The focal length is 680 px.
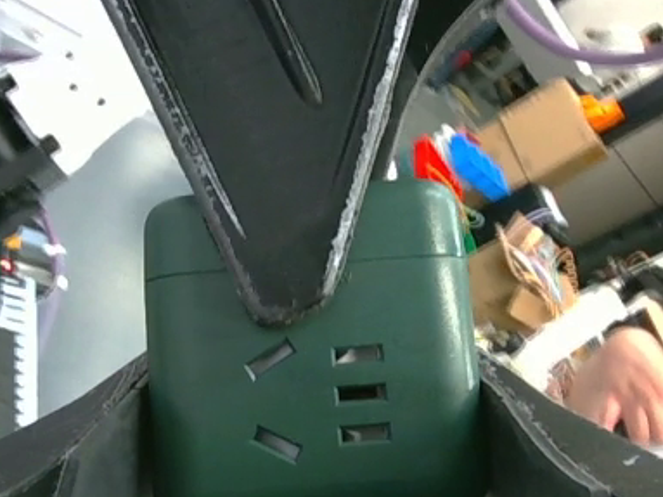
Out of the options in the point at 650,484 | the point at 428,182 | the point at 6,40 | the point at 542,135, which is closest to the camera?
the point at 650,484

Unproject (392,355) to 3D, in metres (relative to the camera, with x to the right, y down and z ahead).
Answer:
(0.010, 0.018, 0.111)

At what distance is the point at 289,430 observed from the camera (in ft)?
0.353

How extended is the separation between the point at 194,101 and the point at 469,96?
190.11 inches

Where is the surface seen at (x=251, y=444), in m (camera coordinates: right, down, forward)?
(-0.013, 0.031, 0.107)

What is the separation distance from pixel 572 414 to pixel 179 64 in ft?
0.267

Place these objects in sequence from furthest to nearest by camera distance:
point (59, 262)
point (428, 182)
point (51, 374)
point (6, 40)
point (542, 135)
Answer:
point (542, 135) > point (6, 40) > point (59, 262) > point (51, 374) > point (428, 182)

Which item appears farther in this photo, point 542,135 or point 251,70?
point 542,135

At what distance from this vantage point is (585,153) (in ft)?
12.995

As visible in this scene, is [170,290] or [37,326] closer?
[170,290]

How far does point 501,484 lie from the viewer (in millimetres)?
106

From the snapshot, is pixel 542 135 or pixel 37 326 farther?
pixel 542 135

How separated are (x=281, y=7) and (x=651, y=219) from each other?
495.5 cm

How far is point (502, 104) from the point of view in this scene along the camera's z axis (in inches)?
189.55

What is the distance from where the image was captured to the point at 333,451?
10.8 centimetres

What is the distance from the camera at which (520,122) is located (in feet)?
13.854

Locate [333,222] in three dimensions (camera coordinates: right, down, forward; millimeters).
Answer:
(0, -4, 106)

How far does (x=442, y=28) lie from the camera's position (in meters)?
0.185

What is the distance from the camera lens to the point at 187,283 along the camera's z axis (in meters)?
0.111

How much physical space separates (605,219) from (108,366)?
4572mm

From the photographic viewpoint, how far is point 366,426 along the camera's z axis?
0.360ft

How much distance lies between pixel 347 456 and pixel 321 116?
0.054m
